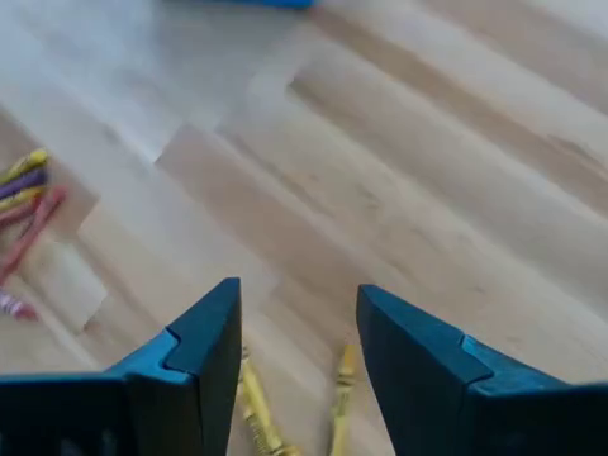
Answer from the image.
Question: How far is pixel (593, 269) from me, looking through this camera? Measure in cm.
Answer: 22.8 centimetres

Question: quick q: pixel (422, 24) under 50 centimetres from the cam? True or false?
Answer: true

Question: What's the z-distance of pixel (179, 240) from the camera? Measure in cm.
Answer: 26.9 centimetres

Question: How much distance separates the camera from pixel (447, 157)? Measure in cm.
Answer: 24.4 centimetres

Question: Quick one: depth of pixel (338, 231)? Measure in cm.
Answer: 25.2 centimetres

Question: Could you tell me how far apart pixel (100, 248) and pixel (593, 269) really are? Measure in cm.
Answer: 29.9 centimetres

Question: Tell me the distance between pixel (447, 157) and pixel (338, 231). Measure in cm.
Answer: 7.5 centimetres

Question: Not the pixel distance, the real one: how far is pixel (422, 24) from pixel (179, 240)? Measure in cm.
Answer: 20.2 centimetres

